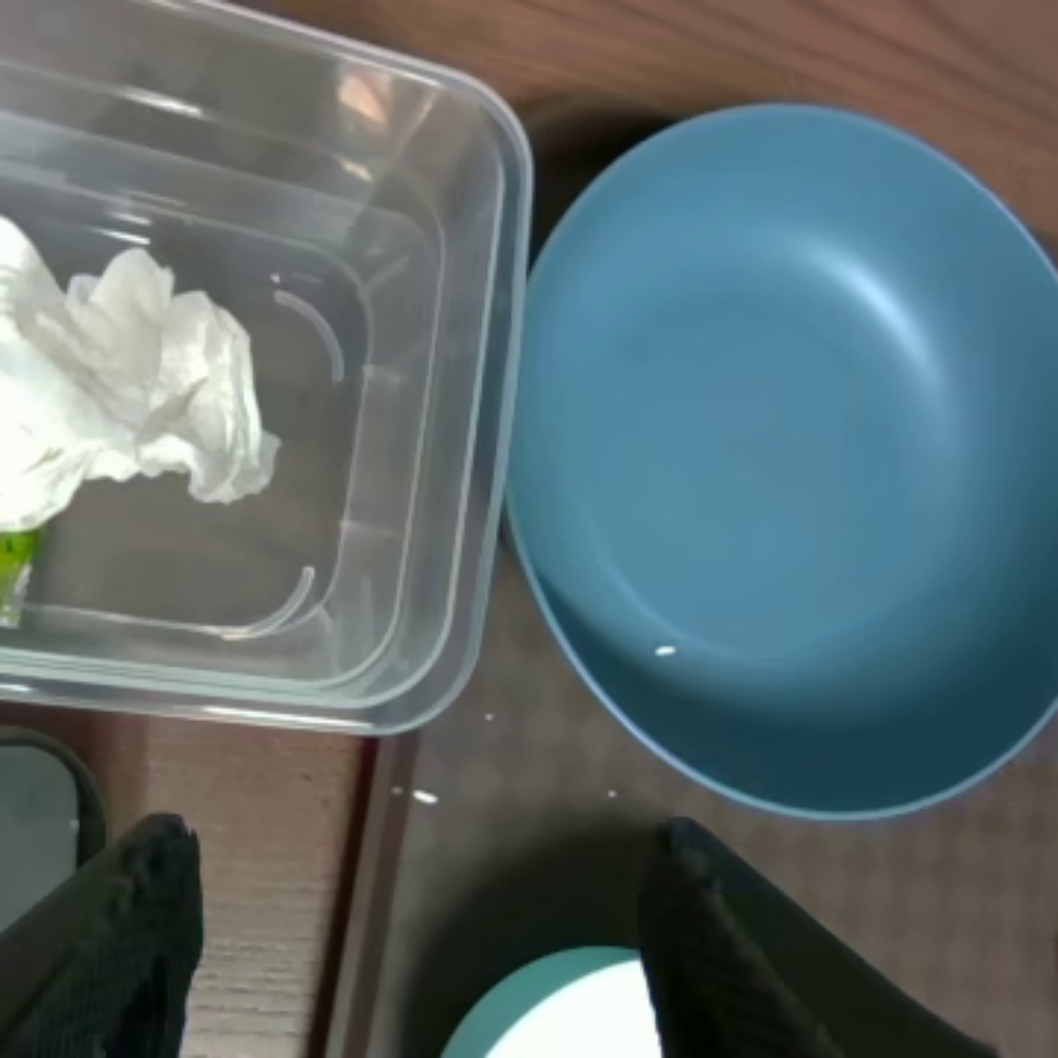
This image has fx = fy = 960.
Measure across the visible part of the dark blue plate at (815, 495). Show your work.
Physical size ≈ 20.3 cm
Edge pixels: (788, 813), (848, 114)
Apparent size = sqrt((848 - 788)^2 + (813 - 114)^2) = 702 px
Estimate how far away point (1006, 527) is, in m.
0.305
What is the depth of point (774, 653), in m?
0.307
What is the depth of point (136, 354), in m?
0.212
